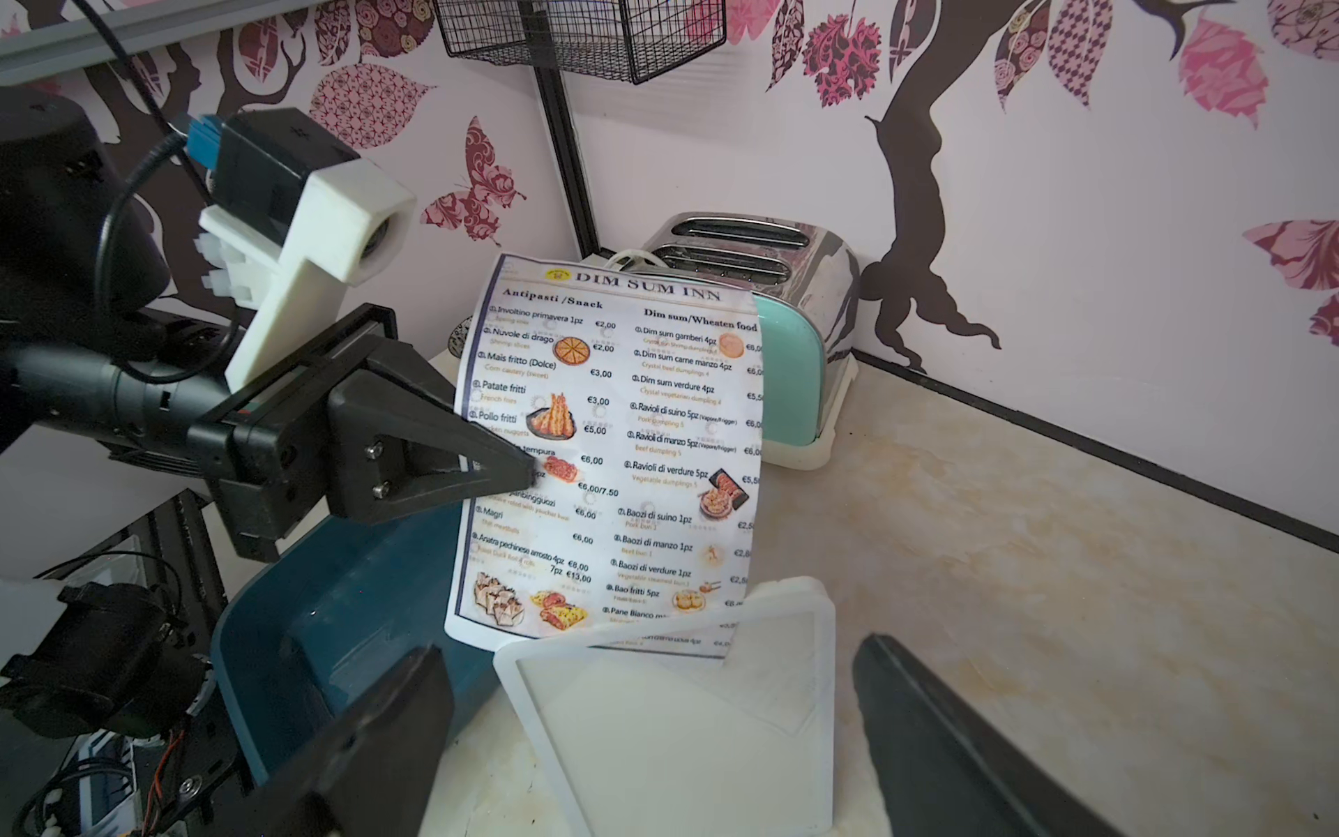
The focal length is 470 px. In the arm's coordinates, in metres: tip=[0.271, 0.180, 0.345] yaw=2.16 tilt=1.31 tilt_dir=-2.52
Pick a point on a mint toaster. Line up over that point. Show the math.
Mint toaster: at (788, 259)
Going straight down, the gripper lands: below the picture
Gap right in the picture: about 0.115 m
Gap up in the picture: about 0.388 m
Picture right, in the arm's axes = (cos(yaw), sin(yaw)) = (cos(2.16), sin(2.16)) = (-0.556, 0.831)
Picture up, in the arm's axes = (-sin(yaw), cos(yaw)) = (-0.831, -0.556)
Move = gap right * picture right + gap up * picture up = 0.115 * (-0.556, 0.831) + 0.388 * (-0.831, -0.556) = (-0.386, -0.120) m
New position = tip + move = (0.271, 0.180) + (-0.386, -0.120) = (-0.115, 0.060) m
Length of the move = sqrt((-0.386)^2 + (-0.120)^2) = 0.404 m
Lined up to begin with (within 0.02 m)? 0.404 >= 0.02, so no
